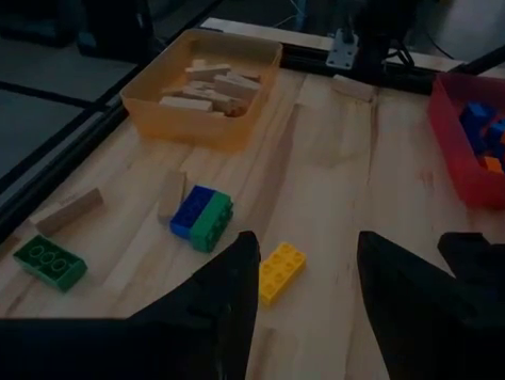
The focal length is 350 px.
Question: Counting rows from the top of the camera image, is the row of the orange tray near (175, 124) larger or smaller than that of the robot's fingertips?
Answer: smaller

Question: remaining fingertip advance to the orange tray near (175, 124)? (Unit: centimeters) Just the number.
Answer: 39.5

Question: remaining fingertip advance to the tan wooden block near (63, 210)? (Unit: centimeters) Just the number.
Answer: 25.9

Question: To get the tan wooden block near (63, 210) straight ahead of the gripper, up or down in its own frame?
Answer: down

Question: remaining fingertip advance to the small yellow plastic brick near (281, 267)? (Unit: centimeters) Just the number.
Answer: 21.4

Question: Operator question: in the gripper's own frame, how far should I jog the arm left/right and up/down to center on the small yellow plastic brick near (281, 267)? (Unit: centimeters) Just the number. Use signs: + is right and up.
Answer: [-1.0, -14.2]

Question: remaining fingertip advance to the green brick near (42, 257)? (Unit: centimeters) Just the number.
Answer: 20.2

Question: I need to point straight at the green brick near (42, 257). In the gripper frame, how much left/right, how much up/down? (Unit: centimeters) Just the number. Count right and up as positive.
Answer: [-25.0, -12.5]

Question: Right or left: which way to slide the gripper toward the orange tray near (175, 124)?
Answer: left

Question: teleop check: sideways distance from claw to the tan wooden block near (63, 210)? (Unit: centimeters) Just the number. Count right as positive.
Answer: -25.7

